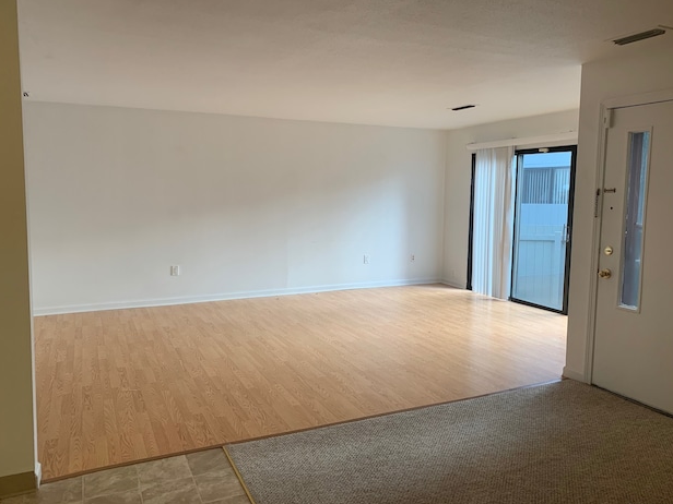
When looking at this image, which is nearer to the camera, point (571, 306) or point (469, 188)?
point (571, 306)

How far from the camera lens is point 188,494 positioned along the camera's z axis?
8.05 ft

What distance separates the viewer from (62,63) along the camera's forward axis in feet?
12.8

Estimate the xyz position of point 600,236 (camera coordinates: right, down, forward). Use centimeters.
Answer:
(186, -11, 369)

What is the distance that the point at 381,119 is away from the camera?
6.80m

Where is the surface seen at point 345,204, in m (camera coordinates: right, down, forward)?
(0.13, -0.67, 7.38)

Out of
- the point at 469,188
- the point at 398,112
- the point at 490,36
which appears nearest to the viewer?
the point at 490,36

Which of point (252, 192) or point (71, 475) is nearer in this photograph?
point (71, 475)

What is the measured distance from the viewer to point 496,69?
12.9 feet

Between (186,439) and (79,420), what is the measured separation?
0.76 m

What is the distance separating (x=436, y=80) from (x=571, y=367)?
2.52 metres

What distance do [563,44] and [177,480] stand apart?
334 centimetres

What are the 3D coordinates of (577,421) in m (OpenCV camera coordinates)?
(1.48, 1.05, 3.22)

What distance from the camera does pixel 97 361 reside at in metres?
4.33

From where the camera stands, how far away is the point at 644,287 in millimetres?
3418

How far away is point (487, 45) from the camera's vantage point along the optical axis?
3306 mm

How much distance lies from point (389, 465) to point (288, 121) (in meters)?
5.11

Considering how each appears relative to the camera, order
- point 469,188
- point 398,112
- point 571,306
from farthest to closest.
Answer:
point 469,188 → point 398,112 → point 571,306

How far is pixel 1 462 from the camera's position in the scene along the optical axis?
240 cm

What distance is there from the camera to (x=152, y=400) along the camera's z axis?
3546 mm

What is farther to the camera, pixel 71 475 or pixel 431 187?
pixel 431 187

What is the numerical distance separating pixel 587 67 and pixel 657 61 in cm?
50

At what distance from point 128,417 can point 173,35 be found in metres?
2.38
